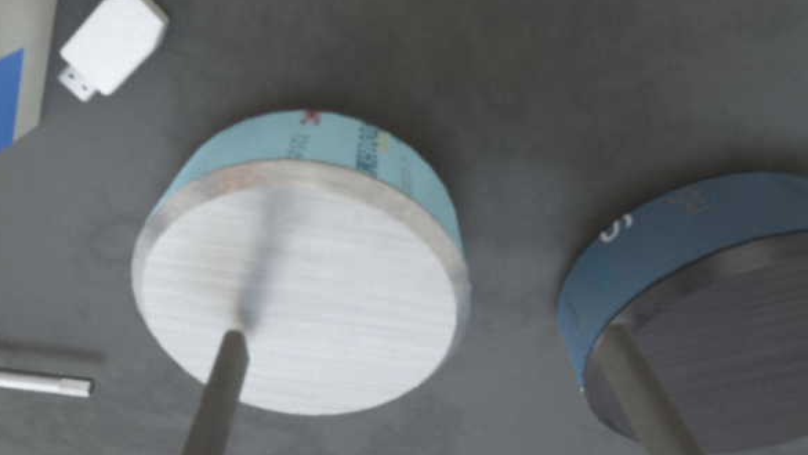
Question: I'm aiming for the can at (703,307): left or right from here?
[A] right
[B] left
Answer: A

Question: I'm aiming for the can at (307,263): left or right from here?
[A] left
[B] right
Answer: A

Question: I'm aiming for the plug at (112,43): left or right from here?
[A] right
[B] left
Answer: B

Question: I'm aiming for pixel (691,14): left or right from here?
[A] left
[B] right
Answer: B

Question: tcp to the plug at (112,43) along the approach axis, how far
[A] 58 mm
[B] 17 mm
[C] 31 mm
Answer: C

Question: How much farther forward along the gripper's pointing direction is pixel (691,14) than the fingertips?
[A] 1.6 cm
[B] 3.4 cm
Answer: B

